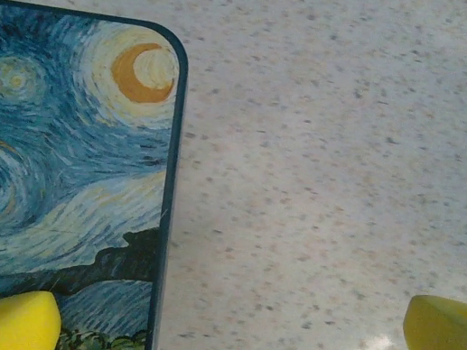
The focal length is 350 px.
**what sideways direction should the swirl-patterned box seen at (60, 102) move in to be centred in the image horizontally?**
right

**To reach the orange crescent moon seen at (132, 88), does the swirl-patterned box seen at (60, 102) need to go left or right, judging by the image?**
right

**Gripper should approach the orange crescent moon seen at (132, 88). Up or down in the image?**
up

